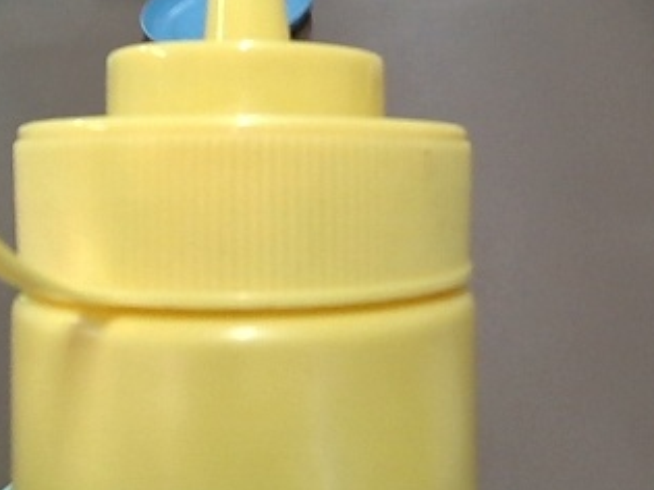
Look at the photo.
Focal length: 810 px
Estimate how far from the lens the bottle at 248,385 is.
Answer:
Depth: 8 centimetres.
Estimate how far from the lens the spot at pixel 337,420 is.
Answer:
Depth: 8 centimetres.
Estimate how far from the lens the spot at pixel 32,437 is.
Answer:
Depth: 9 centimetres.
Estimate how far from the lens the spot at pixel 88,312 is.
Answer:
Depth: 8 centimetres.
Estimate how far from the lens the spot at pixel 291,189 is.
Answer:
Depth: 8 centimetres.
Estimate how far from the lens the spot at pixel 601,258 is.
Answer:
Depth: 59 centimetres.
